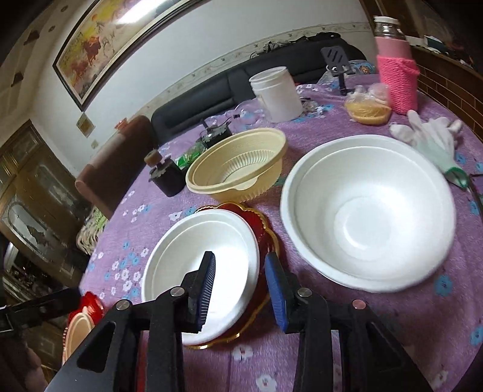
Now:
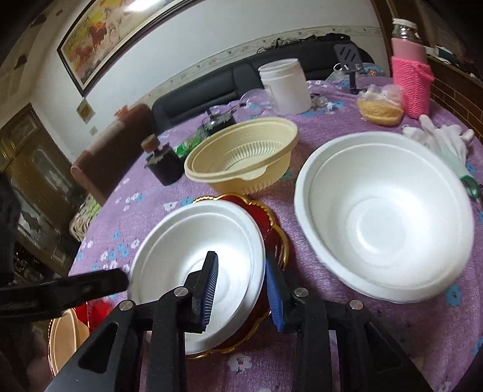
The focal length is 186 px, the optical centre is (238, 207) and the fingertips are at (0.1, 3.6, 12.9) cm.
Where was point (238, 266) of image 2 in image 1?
[237, 266]
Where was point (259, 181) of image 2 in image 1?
[252, 189]
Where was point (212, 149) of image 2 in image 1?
[210, 161]
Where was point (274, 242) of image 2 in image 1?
[267, 244]
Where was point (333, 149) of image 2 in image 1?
[318, 155]
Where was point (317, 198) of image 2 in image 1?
[303, 203]
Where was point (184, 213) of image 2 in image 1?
[188, 223]
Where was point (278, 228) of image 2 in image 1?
[270, 231]
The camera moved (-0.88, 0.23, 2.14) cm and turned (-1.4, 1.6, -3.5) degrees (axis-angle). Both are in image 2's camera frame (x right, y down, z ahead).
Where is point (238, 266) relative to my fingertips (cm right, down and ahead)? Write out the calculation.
Match in image 1: (237, 266)
Lens distortion: small
Without the rotation = (237, 266) rotated by (1.4, -1.6, 3.5) degrees = (228, 261)
Parallax in x = 228 − 238 = -10 px
Pixels from centre = 228 − 238 = -10 px
Depth = (focal length × move right − pixels from centre × move ahead) ÷ parallax = (186 × (-0.88) − (-10) × 2.14) ÷ (-10) = (-163.68 − (-21.4)) ÷ (-10) = -142.28 ÷ (-10) = 14.2 cm
Right of the camera ≈ 0.0 cm
Down from the camera ≈ 4.7 cm
From the fingertips = (right, down, depth) − fingertips = (0.0, 4.7, 14.2) − (0.1, 3.6, 12.9) = (-0.1, 1.1, 1.3) cm
Is that point where the fingertips would close? maybe
